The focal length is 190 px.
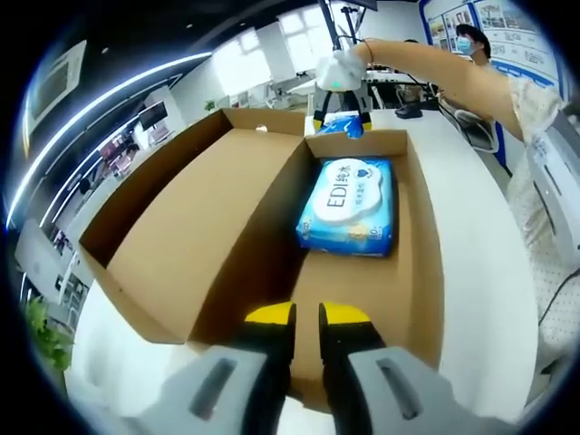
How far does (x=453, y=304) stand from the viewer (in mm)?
135

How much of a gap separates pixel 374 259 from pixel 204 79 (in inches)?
232.28

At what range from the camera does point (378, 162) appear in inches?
9.49

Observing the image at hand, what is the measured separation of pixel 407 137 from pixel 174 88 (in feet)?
22.205

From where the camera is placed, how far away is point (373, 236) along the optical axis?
0.177 metres

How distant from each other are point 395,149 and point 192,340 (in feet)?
1.026

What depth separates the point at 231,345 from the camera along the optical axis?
0.063 metres

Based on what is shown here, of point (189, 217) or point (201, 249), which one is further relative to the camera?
point (189, 217)

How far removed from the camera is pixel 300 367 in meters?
0.141

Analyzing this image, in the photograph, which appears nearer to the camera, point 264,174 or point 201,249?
point 201,249

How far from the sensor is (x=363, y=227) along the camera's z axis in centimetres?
18.2

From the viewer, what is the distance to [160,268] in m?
0.129

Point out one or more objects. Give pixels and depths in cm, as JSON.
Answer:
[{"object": "glossy blue soft pack", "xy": [343, 124], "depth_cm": 35.9}, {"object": "open cardboard shoe box", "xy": [226, 217], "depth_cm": 16.8}, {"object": "blue-and-white pack", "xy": [350, 207], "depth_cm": 19.2}]

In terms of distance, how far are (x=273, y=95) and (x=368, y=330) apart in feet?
14.477

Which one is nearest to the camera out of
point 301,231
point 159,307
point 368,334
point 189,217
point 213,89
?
point 368,334

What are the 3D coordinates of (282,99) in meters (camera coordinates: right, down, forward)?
(-0.474, -2.666, 3.545)

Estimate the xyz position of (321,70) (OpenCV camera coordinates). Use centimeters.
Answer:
(2.9, -25.1, 24.4)

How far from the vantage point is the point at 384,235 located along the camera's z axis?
0.175 meters
